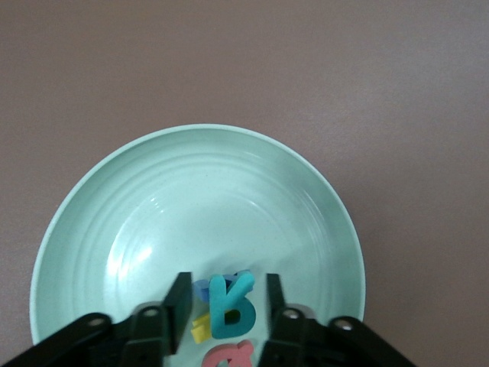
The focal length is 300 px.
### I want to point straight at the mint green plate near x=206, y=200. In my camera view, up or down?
Up.

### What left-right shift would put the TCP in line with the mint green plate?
1.8cm left.

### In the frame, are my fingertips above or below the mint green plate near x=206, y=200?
Below.

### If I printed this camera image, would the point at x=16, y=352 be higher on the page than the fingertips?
No.

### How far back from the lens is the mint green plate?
21.0cm.

